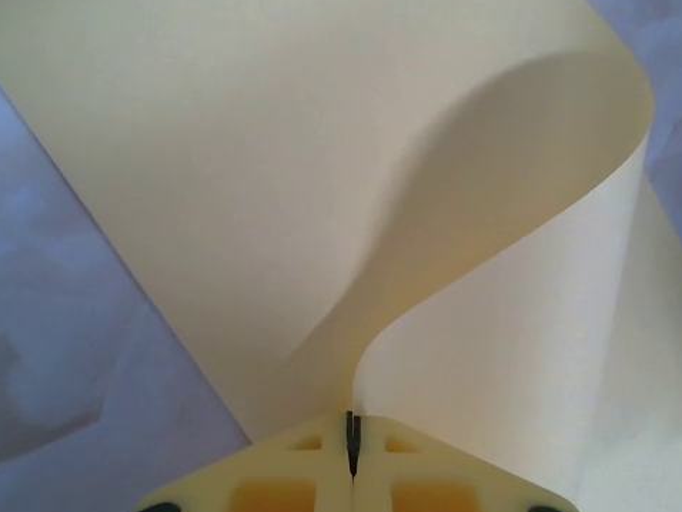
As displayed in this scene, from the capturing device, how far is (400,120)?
0.335ft

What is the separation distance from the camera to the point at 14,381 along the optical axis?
8.6cm

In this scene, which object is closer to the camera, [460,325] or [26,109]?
[26,109]

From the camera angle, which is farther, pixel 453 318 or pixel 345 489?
pixel 453 318

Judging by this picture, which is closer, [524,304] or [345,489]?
[345,489]

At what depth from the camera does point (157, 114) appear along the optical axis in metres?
0.090

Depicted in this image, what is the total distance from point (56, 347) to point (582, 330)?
9.9 cm

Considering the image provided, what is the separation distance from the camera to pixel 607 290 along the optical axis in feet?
0.389

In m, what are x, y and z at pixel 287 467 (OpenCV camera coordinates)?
(-0.007, 0.027, 0.074)

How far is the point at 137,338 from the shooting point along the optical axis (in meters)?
0.091

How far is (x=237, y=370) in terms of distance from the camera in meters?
0.096

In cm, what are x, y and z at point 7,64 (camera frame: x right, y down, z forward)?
(-5.0, -2.9, 8.3)

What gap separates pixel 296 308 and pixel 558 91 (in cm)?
6.9

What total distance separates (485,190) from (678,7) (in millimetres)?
64

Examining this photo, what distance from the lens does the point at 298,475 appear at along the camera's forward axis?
7.2 cm

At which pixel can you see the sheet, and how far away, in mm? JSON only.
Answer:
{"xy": [261, 109], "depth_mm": 95}

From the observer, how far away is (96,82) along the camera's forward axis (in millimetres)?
87

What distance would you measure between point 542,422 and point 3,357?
99 mm
